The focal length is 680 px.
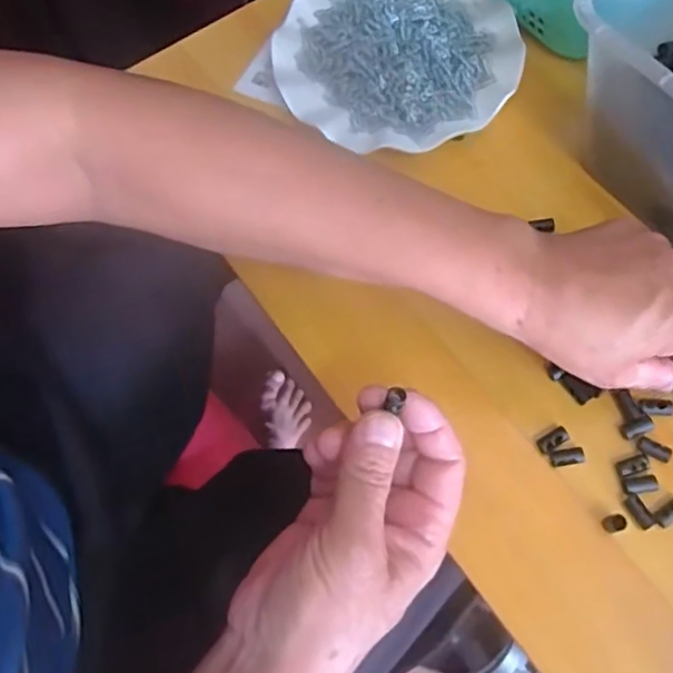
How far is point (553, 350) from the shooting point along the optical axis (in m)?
0.34

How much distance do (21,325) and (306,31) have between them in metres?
0.30

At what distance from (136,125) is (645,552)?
0.34 m

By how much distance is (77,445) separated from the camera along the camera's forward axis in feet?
1.62

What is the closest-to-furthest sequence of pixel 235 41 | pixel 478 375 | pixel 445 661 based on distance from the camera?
pixel 478 375 < pixel 235 41 < pixel 445 661

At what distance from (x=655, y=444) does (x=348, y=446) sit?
0.19 m

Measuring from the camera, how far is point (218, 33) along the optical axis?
549mm

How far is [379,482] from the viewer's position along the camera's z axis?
0.30 meters

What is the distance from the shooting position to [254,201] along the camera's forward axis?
319 mm

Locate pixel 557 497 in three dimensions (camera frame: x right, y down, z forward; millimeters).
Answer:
(126, 88, 381)

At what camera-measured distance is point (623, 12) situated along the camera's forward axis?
1.273 feet

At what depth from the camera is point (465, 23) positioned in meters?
0.49

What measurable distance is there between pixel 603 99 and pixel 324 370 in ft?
0.79

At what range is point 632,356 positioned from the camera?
1.081 ft

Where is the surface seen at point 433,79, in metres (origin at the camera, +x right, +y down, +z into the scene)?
(0.071, -0.188, 0.464)

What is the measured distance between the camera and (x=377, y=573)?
29.3 centimetres

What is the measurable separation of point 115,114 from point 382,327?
19.6 cm

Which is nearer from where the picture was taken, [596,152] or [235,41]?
[596,152]

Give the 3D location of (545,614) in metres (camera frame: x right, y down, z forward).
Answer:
(0.111, 0.141, 0.362)

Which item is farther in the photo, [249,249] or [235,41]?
[235,41]

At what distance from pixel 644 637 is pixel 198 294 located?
1.208 feet

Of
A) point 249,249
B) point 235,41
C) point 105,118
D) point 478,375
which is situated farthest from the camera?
point 235,41

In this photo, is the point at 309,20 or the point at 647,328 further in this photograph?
the point at 309,20
